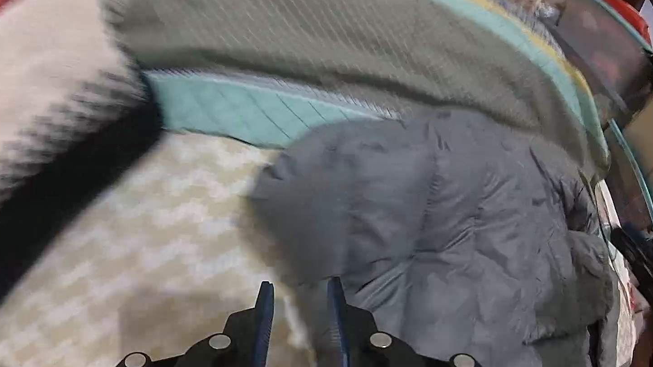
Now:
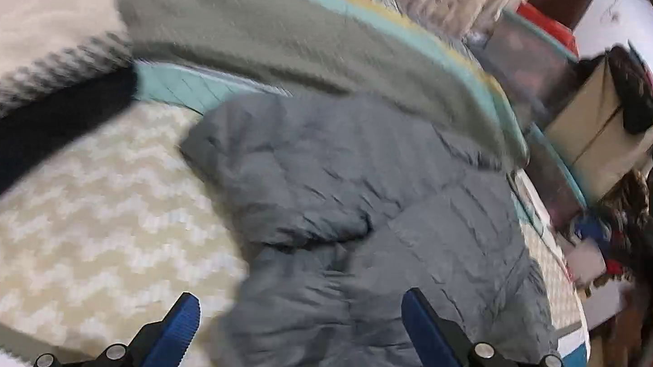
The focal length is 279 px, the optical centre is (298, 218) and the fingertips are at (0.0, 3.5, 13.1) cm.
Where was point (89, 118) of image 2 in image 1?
[107, 172]
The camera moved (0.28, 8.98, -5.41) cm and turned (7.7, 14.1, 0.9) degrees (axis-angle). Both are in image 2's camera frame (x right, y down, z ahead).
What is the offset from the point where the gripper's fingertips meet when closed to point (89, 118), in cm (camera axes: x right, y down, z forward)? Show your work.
In image 1: (107, 172)
Lens distortion: too large to triangulate
Depth ~ 21.1 cm
Right of the camera ~ -21.3 cm
Down from the camera ~ -10.2 cm
Offset = (right, down, depth) - fingertips = (-21.3, -10.2, 21.1) - (0.0, 3.5, 13.1) = (-21.3, -13.7, 8.0) cm
Between the fingers? no
